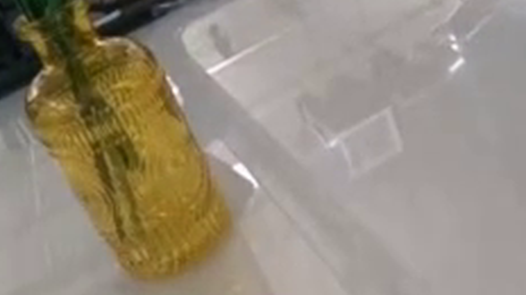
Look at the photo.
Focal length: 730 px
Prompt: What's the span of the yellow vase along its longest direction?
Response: Around 12.5 centimeters

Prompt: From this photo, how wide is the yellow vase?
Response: Around 5.8 centimeters

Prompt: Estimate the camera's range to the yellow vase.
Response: Around 30.0 centimeters

